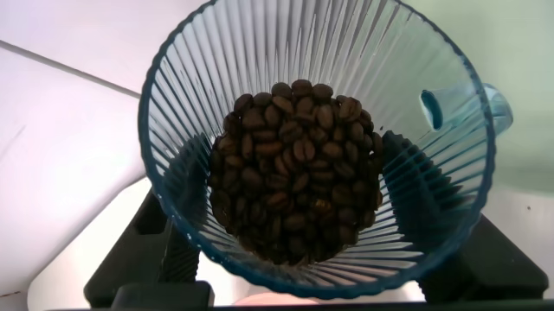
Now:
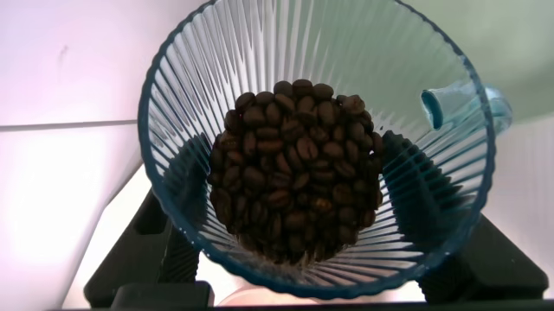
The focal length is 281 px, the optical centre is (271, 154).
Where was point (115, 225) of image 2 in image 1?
[125, 209]
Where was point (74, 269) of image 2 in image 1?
[62, 245]
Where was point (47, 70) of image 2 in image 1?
[150, 40]
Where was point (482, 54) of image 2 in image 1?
[531, 128]
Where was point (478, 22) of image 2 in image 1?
[531, 100]
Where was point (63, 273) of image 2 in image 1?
[52, 244]
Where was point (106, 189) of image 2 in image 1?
[132, 170]
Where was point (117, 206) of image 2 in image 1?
[135, 190]
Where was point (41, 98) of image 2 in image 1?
[132, 62]
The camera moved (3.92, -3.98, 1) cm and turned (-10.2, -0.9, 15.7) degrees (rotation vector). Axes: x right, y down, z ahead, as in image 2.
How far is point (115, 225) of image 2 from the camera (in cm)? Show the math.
In image 1: (125, 209)
Lens distortion: small
With the camera's turn undone = (125, 209) rotated by (10.2, 0.9, -15.7) degrees = (148, 194)
Parallax in x = 148 - 115 = 33 px
Pixels from centre = 148 - 271 = -123 px
Depth = (focal length * move right - pixels from centre * move ahead) / parallax = (281 * 3.92 - (-123) * 1) / 33 = (1101.52 - (-123)) / 33 = 1224.52 / 33 = 37.1 cm
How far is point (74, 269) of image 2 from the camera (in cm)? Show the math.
In image 1: (62, 245)
Lens distortion: small
With the camera's turn undone = (62, 245) rotated by (10.2, 0.9, -15.7) degrees = (104, 240)
Parallax in x = 104 - 74 = 30 px
Pixels from centre = 104 - 271 = -167 px
Depth = (focal length * move right - pixels from centre * move ahead) / parallax = (281 * 3.92 - (-167) * 1) / 30 = (1101.52 - (-167)) / 30 = 1268.52 / 30 = 42.3 cm
